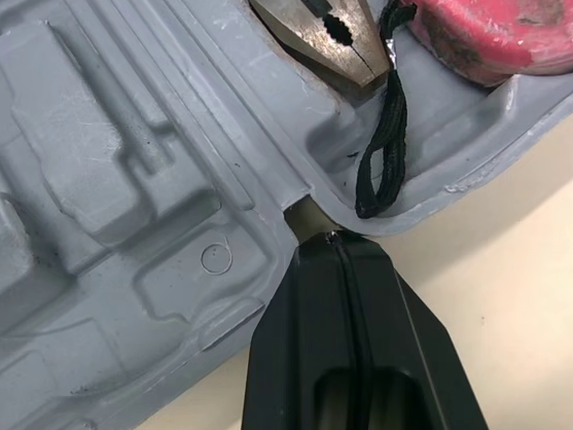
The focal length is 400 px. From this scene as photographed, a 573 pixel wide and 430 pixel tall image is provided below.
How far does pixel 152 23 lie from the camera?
0.332ft

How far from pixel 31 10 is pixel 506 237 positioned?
15.0 cm

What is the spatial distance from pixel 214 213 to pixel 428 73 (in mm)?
68

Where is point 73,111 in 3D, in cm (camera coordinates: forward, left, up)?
(10.1, 5.3, 2.6)

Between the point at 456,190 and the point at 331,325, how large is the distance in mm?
45

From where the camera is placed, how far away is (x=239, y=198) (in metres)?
0.093

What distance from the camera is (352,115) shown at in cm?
9.8

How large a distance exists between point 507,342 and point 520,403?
15 millimetres

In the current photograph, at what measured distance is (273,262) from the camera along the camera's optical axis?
0.307 feet

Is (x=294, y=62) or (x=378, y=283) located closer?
(x=378, y=283)

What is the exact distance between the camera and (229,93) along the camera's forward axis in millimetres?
95

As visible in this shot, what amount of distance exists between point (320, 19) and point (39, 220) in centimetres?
8.7

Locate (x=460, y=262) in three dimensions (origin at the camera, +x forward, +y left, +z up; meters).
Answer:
(0.110, -0.047, -0.013)

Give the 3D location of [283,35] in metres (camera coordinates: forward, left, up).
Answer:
(0.100, 0.001, 0.045)

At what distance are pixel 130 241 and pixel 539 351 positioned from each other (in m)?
0.107

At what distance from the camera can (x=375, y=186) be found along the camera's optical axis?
0.096 m

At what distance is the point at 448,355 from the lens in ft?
0.205

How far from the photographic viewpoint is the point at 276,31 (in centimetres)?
10.0

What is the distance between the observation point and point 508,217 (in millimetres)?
113

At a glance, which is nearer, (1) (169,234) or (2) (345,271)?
(2) (345,271)
